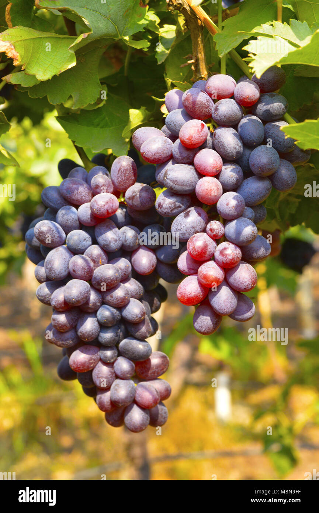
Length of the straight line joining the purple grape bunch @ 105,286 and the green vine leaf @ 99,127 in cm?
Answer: Around 15.1 cm, point to point.
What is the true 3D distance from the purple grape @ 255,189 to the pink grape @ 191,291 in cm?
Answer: Around 9.1 cm, point to point.
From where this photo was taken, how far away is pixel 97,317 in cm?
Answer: Pixel 97,317 sits about 51.6 cm away.
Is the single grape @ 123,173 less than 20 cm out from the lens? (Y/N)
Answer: N.
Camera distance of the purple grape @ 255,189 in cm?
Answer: Roughly 46.0 cm.
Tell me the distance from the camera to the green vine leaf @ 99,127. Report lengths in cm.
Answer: Looks like 55.4 cm.
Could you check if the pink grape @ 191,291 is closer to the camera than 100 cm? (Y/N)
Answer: Y.
